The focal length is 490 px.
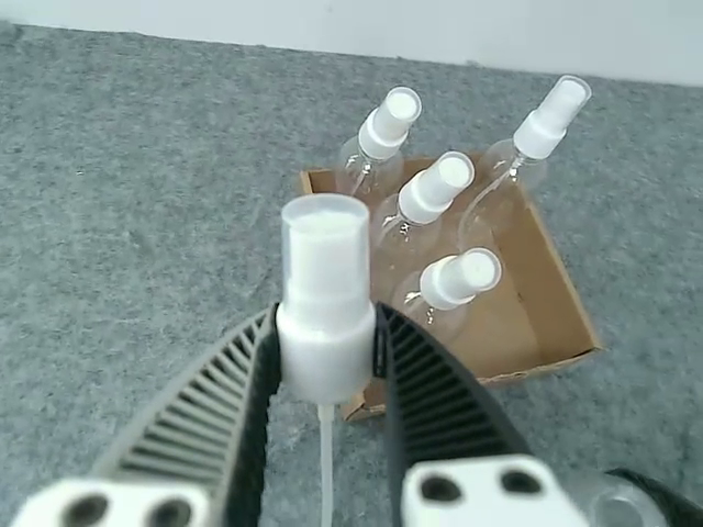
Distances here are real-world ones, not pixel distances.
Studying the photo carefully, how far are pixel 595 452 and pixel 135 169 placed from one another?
1.163 ft

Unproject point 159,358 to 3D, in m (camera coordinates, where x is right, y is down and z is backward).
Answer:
(-0.113, 0.054, -0.296)

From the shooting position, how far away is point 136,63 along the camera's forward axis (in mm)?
393

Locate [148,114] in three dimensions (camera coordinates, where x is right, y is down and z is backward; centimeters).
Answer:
(-15.1, -11.5, -37.3)

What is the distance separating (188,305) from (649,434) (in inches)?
11.81

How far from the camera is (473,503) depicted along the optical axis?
0.071m

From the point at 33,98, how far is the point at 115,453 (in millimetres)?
378

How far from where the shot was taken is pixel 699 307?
13.95 inches

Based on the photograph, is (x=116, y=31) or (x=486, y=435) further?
(x=116, y=31)

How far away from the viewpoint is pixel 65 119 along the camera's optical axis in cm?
36.3

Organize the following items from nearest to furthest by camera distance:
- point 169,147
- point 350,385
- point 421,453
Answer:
point 421,453 → point 350,385 → point 169,147

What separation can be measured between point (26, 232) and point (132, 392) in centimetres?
13.2

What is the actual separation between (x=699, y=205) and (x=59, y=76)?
506mm

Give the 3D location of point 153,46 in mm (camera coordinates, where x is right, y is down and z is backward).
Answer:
(-159, -179, -402)

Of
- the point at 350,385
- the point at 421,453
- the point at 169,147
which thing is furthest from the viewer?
the point at 169,147

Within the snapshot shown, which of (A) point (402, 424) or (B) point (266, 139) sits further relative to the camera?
(B) point (266, 139)

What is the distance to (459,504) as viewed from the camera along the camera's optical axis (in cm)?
7.1

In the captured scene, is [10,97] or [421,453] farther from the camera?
[10,97]

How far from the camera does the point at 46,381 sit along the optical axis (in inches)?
11.17

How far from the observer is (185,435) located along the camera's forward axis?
88mm

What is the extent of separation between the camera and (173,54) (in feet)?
1.313

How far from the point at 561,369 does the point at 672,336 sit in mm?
89

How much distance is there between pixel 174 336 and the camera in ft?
0.993
